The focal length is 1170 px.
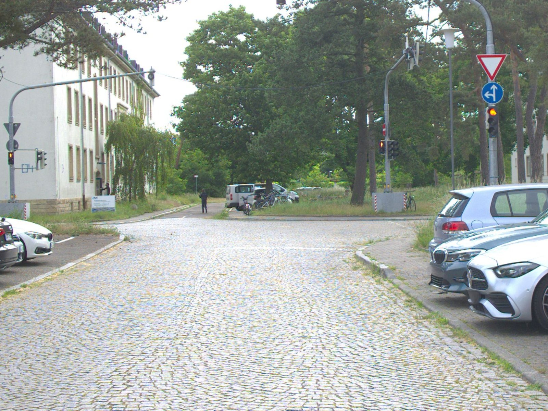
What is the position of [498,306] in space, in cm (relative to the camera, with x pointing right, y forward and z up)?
(230, 1200, -102)

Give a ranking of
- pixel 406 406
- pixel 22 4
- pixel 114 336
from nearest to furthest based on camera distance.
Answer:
pixel 406 406
pixel 114 336
pixel 22 4

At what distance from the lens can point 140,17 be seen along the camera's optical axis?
126 ft

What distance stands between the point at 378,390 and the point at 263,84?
63.4 m

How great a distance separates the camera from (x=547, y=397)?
8694mm

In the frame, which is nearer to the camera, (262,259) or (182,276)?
(182,276)

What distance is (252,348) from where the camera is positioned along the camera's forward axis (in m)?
10.9

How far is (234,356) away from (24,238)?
10481 millimetres

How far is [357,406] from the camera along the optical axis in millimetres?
8055

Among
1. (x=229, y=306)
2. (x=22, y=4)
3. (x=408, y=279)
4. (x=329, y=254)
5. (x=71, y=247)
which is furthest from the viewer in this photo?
(x=22, y=4)

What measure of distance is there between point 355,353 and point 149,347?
199 centimetres

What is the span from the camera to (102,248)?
3028 cm

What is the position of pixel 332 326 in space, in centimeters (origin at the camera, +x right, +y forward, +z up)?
(63, 1262, -129)

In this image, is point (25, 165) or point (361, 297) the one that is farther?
point (25, 165)

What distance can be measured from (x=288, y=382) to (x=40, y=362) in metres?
2.45

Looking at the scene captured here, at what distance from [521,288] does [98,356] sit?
422 centimetres

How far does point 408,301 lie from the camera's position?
15822 mm

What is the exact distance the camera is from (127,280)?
19.4 meters

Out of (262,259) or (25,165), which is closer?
(262,259)

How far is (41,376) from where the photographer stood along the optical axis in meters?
9.50

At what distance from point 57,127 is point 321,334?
55.0 meters

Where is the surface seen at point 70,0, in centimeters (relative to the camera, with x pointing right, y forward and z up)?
(-593, 3425, 594)

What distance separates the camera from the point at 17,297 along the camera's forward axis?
697 inches
